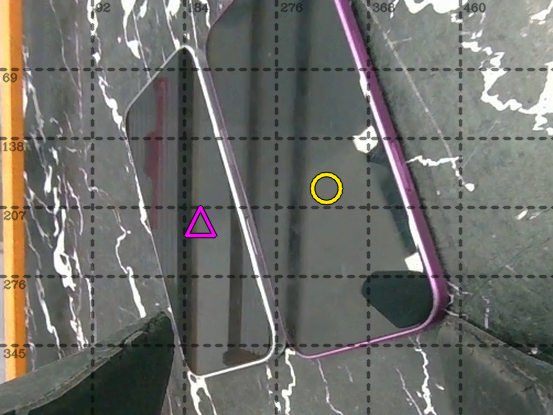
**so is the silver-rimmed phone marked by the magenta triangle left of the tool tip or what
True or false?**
True.

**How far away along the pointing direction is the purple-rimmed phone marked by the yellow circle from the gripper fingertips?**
About 2.2 inches.

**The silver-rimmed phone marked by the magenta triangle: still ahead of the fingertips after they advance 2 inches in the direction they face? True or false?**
True.

